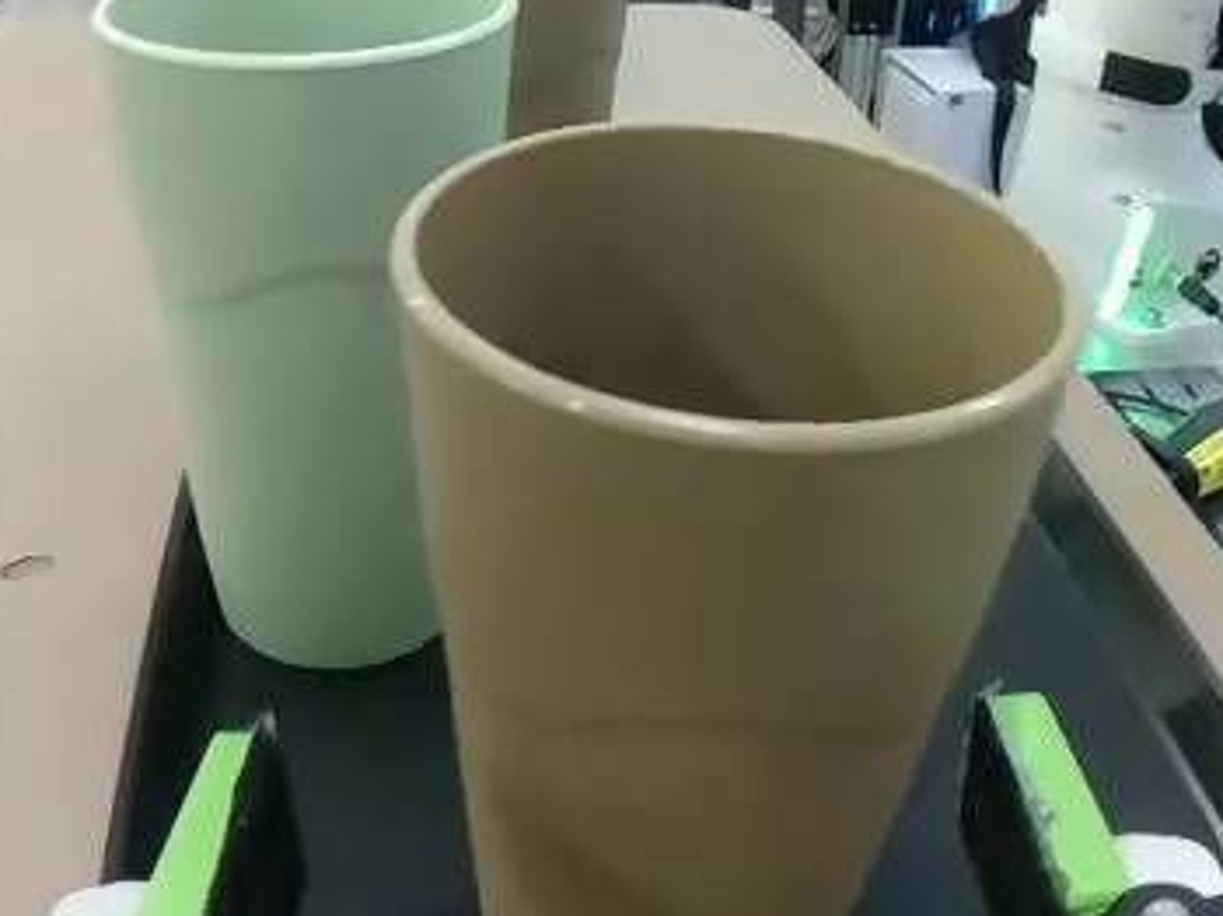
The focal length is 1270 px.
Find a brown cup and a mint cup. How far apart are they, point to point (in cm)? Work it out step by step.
Brown cup: pixel (742, 372), depth: about 20.6 cm
Mint cup: pixel (291, 89), depth: about 21.6 cm
Difference across the image: about 9.1 cm
Depth difference = 21.6 - 20.6 = 1.0 cm
Distance = sqrt(difference across the image^2 + depth difference^2) = sqrt(9.1^2 + 1.0^2) = 9.2 cm
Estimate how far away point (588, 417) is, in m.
0.124
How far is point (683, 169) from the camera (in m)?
0.194
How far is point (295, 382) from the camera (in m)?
0.251
